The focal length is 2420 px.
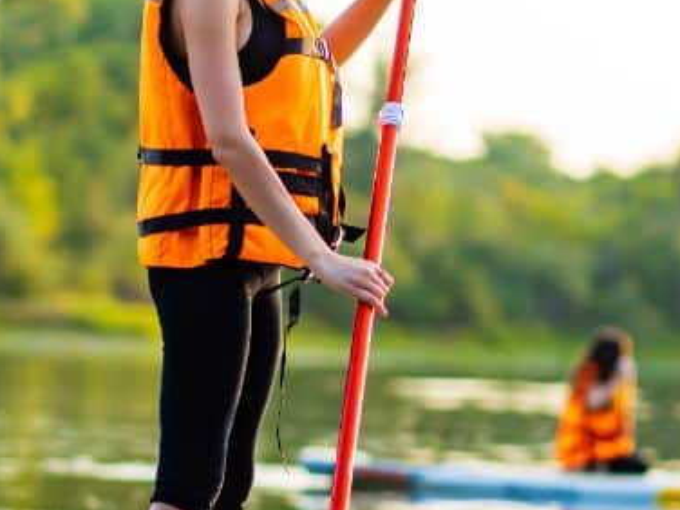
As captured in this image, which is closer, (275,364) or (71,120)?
(275,364)

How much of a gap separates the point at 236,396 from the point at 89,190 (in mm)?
68020

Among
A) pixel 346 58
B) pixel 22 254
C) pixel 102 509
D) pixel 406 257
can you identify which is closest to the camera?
pixel 346 58

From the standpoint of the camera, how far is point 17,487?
15838 mm

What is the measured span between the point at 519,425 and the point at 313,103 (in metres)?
22.0

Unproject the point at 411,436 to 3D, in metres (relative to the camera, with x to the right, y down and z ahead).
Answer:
(0.71, 1.80, 24.02)

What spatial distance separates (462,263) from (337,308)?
9.77 meters

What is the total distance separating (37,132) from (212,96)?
72993 mm

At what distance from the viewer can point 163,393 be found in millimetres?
5827

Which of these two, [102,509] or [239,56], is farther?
[102,509]

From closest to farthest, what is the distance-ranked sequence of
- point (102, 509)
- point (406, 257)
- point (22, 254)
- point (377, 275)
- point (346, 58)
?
point (377, 275), point (346, 58), point (102, 509), point (22, 254), point (406, 257)

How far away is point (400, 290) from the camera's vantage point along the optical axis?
73.2 m

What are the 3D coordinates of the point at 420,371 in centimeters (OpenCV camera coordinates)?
(166, 241, 5017)

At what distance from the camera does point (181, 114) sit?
18.7 ft

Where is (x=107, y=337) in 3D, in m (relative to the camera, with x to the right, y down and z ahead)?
(-5.80, 2.05, 60.37)

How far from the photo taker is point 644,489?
1627 centimetres

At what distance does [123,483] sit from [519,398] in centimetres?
2089

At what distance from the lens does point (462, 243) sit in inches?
3096

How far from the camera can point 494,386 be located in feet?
142

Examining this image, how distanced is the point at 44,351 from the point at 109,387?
18952 mm

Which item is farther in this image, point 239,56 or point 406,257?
point 406,257

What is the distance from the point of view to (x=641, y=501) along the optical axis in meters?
16.2

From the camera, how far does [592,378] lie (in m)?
16.5
